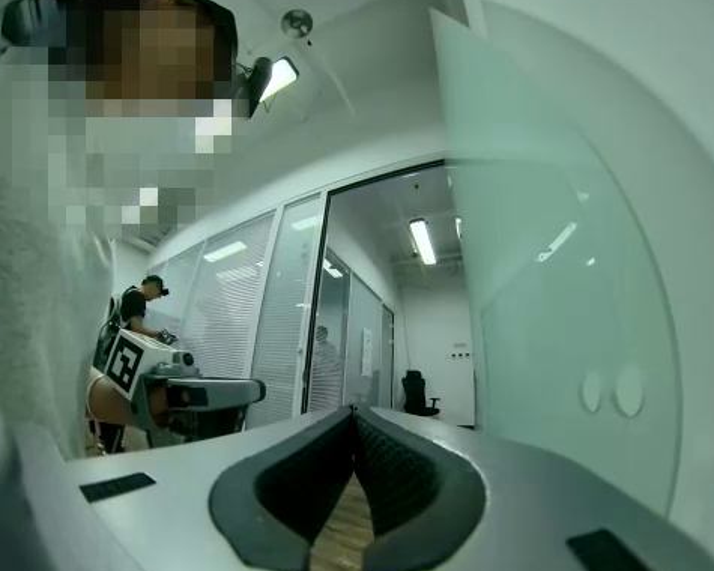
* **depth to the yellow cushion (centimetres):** Not in the image.
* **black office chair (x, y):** (417, 392)
